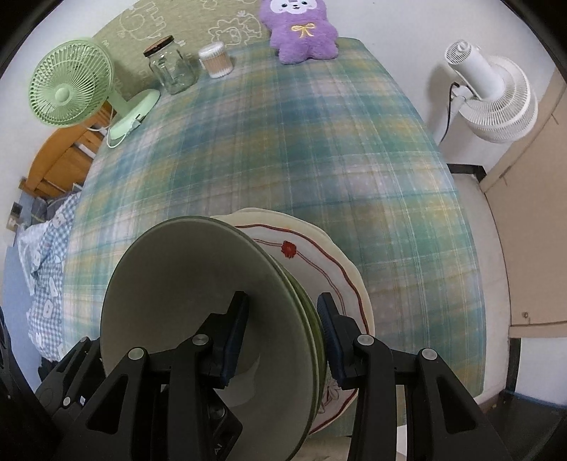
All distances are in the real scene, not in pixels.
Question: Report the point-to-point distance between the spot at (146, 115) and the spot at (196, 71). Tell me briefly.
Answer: Best guess: 6.2 in.

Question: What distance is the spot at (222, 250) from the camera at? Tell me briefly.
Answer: Around 3.9 in.

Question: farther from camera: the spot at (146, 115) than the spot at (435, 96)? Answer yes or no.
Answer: No

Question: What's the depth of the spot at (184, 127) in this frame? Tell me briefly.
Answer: 12.4 in.

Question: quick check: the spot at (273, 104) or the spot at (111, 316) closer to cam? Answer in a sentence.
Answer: That would be the spot at (111, 316).

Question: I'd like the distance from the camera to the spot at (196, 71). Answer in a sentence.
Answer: The camera is 14.5 in from the spot at (196, 71).

